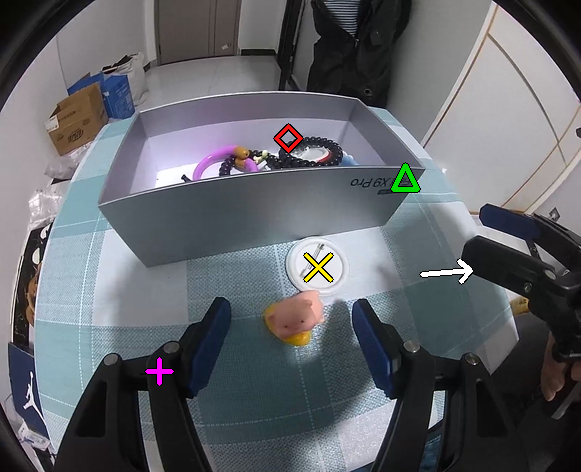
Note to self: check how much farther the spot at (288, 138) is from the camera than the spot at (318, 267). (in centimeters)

Roughly 4.1 centimetres.

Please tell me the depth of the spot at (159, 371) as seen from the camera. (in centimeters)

I'd say 5.7 centimetres.

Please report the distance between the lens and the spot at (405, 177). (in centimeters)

It's about 11.9 centimetres away.

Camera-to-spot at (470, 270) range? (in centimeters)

Roughly 8.3 centimetres.

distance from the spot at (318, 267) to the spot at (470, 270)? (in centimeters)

9.1 centimetres

